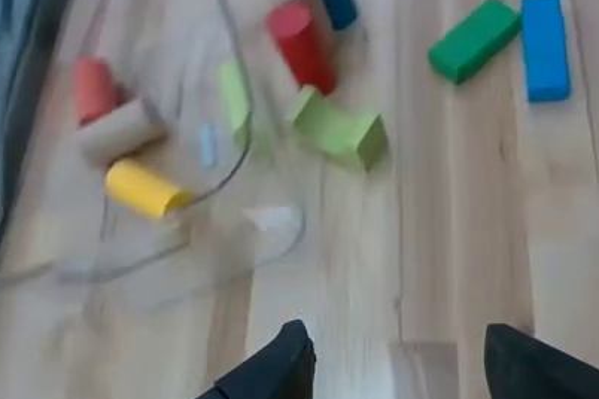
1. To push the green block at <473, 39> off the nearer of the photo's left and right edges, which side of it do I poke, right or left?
left
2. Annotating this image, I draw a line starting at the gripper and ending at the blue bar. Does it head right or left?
right
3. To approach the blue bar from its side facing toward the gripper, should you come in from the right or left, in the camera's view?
left
